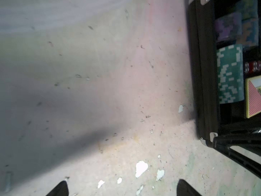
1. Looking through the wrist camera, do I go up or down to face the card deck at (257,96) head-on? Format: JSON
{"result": "up"}
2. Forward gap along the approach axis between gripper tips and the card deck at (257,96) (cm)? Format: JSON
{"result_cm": 13.3}
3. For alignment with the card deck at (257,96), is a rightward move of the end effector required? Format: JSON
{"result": true}
